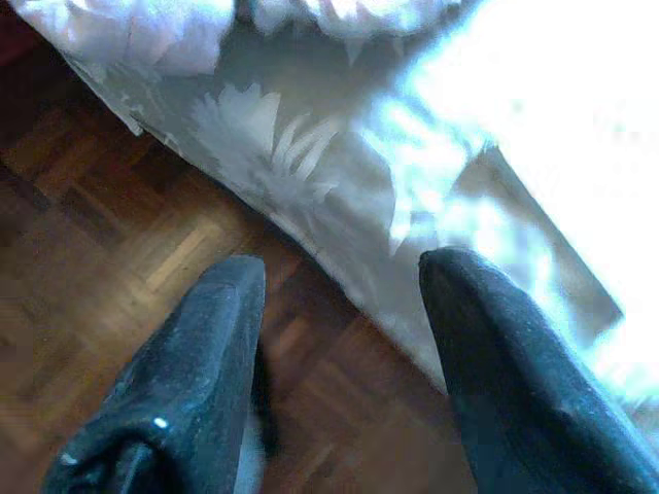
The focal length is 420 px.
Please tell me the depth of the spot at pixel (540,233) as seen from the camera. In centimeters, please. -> The spot at pixel (540,233) appears at a camera distance of 25 centimeters.
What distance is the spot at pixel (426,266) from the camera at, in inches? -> Seen from the camera, the spot at pixel (426,266) lies at a depth of 4 inches.
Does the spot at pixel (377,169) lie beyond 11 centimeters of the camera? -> Yes.
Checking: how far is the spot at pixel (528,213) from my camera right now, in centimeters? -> From the lens, the spot at pixel (528,213) is about 25 centimeters away.
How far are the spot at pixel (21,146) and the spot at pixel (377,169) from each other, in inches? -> Measured in 3D, the distance from the spot at pixel (21,146) to the spot at pixel (377,169) is 38 inches.
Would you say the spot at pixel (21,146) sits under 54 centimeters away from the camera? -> No.
